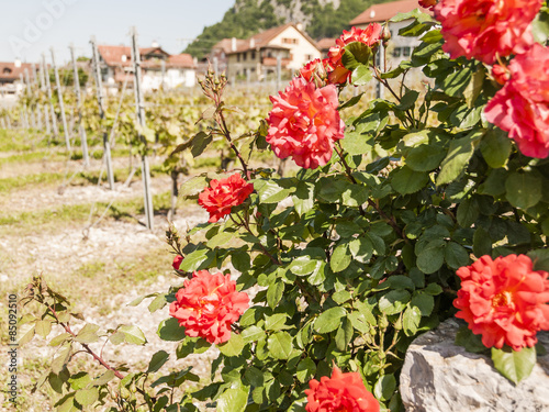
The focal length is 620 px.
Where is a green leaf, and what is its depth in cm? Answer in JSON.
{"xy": [458, 157], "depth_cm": 66.6}
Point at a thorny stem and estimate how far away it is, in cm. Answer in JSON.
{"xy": [91, 352], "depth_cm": 86.3}
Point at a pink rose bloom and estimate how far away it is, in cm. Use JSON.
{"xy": [305, 123], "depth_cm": 70.9}
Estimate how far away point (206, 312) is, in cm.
73.9
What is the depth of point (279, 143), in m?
0.711
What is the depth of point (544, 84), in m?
0.638
